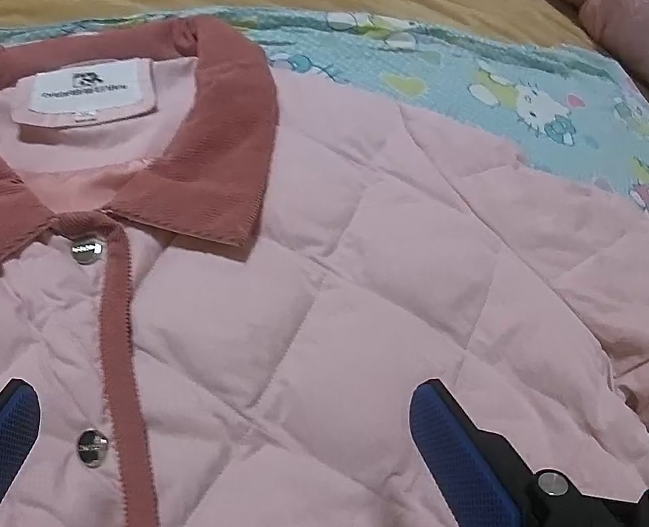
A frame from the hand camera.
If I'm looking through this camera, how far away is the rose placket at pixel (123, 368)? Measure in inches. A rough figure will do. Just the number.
6

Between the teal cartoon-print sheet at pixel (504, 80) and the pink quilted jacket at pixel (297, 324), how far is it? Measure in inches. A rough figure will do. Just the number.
14

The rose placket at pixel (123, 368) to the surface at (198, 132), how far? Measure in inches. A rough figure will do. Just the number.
5

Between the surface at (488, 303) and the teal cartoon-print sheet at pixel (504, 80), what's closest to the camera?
surface at (488, 303)

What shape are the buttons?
The buttons are round.

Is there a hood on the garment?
No, it has a fold-down collar instead of a hood.

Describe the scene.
A pale pink quilted jacket with a darker rose collar lies on a light blue cartoon-print fabric, with yellowish cloth behind it. Blue and black gripper fingers reach in from the bottom of the view.

